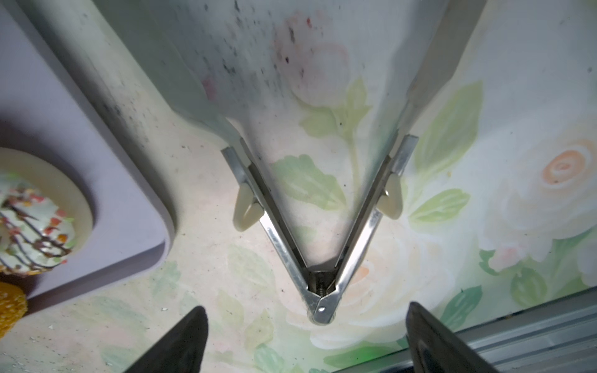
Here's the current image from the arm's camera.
Estimate the camera's range to the spot at (x=314, y=113).
Close to 11.8 cm.
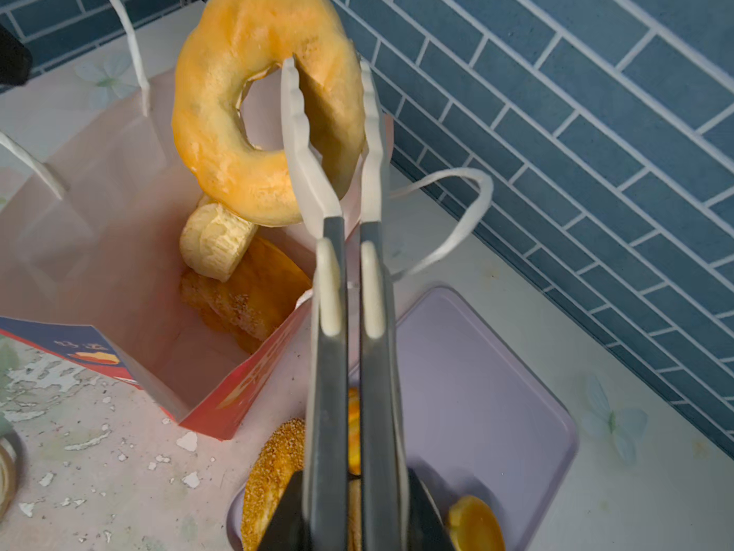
Estimate the camera's range to the spot at (x=654, y=108).
Close to 36.1 cm.
